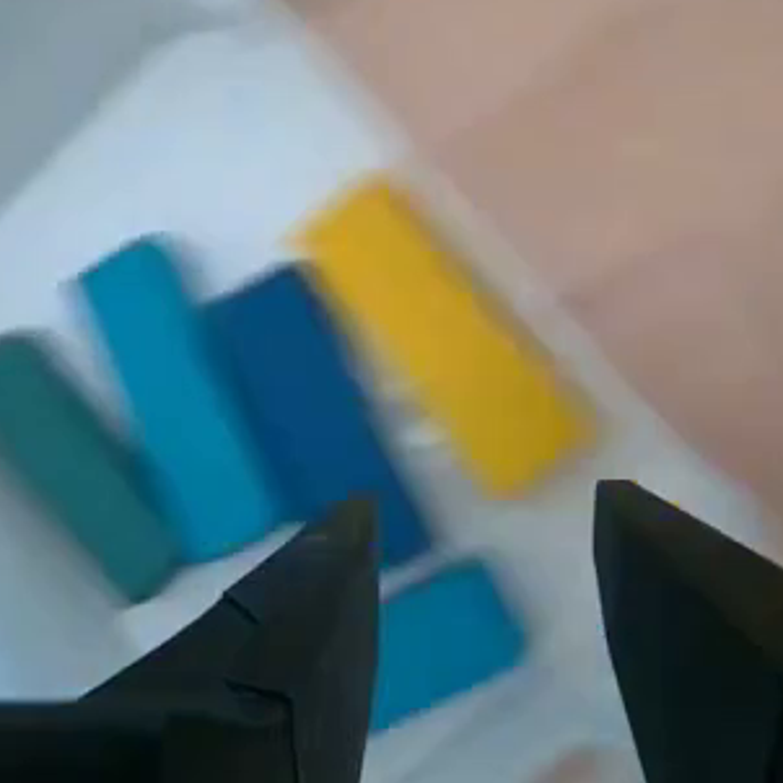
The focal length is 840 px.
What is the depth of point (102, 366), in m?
0.220
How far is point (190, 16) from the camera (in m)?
0.213
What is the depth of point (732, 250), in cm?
18.7
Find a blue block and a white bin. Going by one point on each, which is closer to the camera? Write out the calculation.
Blue block: at (289, 361), depth: about 19.4 cm
White bin: at (120, 105), depth: about 22.1 cm
Comparison: 19.4 < 22.1
Closer: blue block
